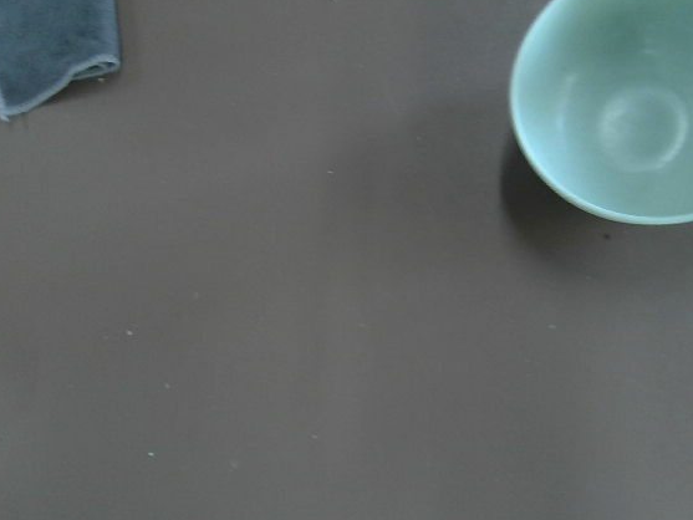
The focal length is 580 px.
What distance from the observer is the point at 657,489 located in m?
0.29

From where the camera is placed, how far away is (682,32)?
0.968 ft

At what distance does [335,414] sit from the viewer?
1.134 ft

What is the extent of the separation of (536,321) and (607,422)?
0.211 feet

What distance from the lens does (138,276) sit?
1.304 feet

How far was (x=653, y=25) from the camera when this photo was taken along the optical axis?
29.8 cm

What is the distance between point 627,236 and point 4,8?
478mm

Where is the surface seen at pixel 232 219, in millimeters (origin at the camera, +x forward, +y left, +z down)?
(382, 75, -27)

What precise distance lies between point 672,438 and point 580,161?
154mm

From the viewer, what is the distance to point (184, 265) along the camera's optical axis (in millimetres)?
388

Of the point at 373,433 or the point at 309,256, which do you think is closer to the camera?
the point at 373,433

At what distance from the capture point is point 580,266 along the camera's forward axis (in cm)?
31.6

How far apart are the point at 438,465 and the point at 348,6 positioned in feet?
0.96

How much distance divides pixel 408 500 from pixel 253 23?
323 mm

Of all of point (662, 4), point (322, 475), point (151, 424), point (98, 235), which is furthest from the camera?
point (98, 235)

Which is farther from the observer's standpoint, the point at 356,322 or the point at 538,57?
the point at 356,322

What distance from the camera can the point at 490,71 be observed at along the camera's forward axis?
0.34 meters

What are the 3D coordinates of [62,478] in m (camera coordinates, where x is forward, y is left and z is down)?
(0.395, 0.192, 0.148)

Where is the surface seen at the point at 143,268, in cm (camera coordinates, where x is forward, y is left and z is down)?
(39.7, 13.8, 0.6)

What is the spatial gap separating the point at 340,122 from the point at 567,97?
0.14 meters

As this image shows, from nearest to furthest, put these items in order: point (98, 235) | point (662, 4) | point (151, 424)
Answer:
point (662, 4), point (151, 424), point (98, 235)

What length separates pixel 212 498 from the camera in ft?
1.19

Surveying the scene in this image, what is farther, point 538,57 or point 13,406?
point 13,406
